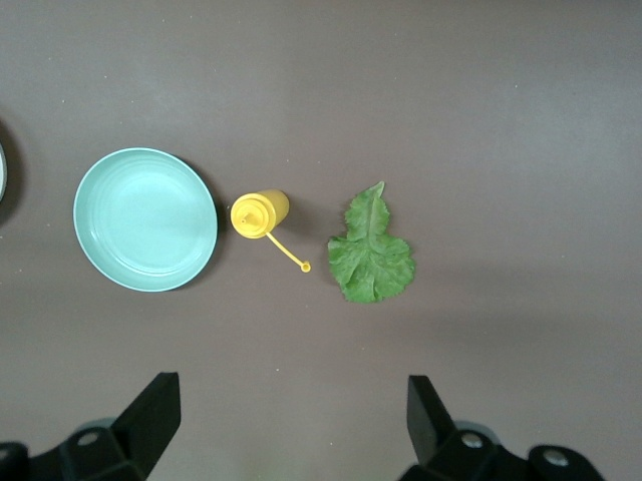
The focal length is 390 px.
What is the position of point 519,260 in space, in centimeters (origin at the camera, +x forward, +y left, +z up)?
(54.7, -27.7, -2.5)

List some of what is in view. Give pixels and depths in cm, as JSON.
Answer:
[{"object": "lettuce", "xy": [371, 250], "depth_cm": 54.0}]

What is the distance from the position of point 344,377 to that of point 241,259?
0.24m

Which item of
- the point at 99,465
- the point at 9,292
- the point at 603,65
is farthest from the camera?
the point at 9,292

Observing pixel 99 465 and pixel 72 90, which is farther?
pixel 72 90

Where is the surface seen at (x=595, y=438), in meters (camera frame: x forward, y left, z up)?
(0.596, -0.421, -0.304)

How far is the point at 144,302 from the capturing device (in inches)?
22.70

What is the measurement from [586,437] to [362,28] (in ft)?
2.25

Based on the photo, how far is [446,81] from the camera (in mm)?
506

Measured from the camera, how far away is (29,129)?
53.4cm

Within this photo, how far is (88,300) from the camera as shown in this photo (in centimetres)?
57.9

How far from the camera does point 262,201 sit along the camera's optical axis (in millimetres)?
402

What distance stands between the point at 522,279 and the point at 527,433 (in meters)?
0.25

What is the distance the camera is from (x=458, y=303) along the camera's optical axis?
1.842ft

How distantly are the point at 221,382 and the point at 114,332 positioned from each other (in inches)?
7.04

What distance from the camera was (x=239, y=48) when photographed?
1.658 feet

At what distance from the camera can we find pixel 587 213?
53.2 centimetres

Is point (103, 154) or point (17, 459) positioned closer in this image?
point (17, 459)
